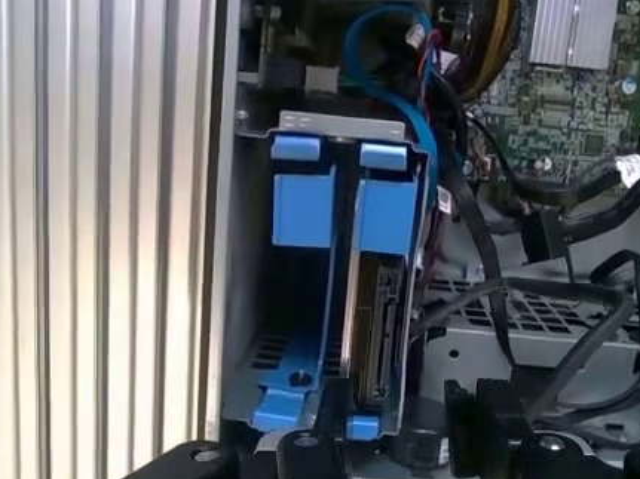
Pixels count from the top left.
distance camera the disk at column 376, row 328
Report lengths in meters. 0.225 m, roughly.
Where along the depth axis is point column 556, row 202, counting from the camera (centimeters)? Looks like 32.7 cm.
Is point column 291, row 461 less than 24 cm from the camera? yes
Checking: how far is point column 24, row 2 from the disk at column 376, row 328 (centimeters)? approx 30.3 cm
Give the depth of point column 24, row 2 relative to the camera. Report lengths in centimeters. Close to 36.4 cm.
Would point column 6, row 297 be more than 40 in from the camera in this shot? no
